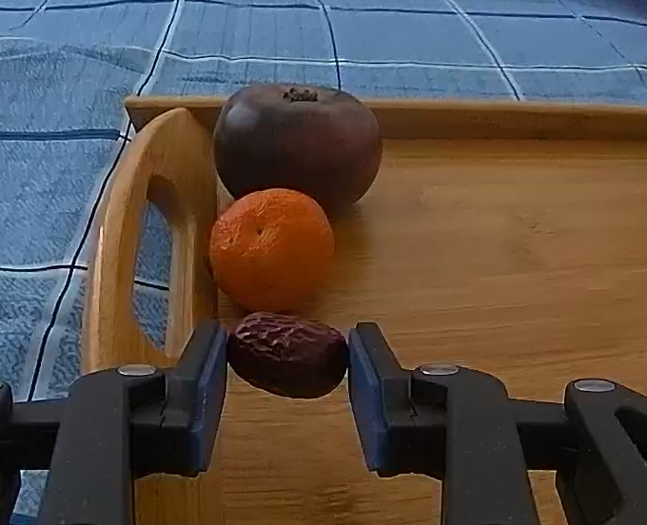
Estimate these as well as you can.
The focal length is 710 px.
How long would a straight line from the dark red date at (288, 364) to pixel (624, 418) be, in centimeters? Roughly is fine. Digits only. 7
Depth to the wooden tray at (581, 291), please. [centimeters] Roughly is fine. Digits only. 25
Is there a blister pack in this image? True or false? False
Pixel (127, 33) vs the dark purple round fruit, which is nearer the lens? dark purple round fruit
